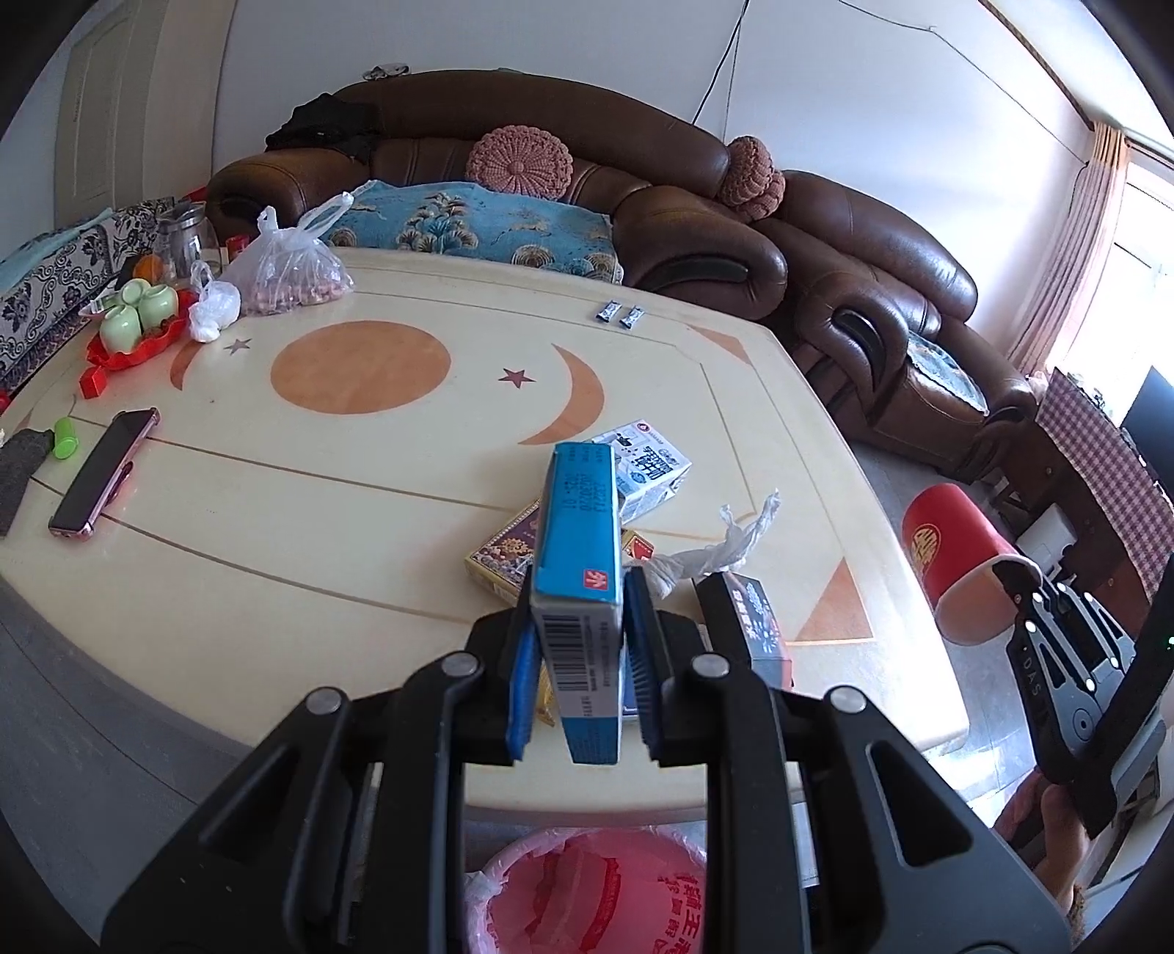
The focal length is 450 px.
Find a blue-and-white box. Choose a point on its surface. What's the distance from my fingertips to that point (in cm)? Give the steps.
Where the fingertips would meet: at (586, 589), depth ≈ 13.1 cm
Blue-and-white box: at (577, 588), depth ≈ 9.0 cm
Ahead = object depth − fingertip depth = 9.0 − 13.1 = -4.1 cm
Right of the fingertips ≈ -0.2 cm
Down from the fingertips ≈ -1.1 cm
Distance = √(ahead² + right² + down²) = √((-4.1)² + (-0.2)² + (-1.1)²) = 4.2 cm
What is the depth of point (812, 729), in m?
0.061
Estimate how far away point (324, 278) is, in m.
0.499
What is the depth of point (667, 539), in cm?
36.5
